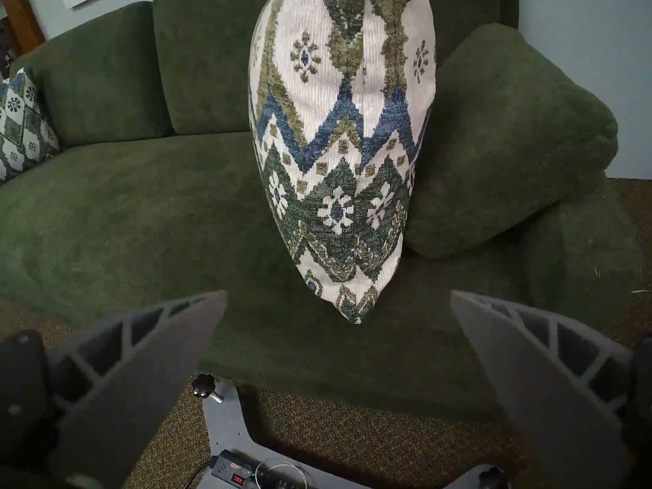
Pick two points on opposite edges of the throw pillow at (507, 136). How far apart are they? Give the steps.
Physical size ≈ 28.8 cm
Edge pixels: (413, 249), (562, 71)
Size in the image = sqrt((562 - 413)^2 + (249 - 71)^2) = 232 px
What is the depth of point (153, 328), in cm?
7.9
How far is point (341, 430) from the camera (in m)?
0.79
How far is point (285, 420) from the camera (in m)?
0.83
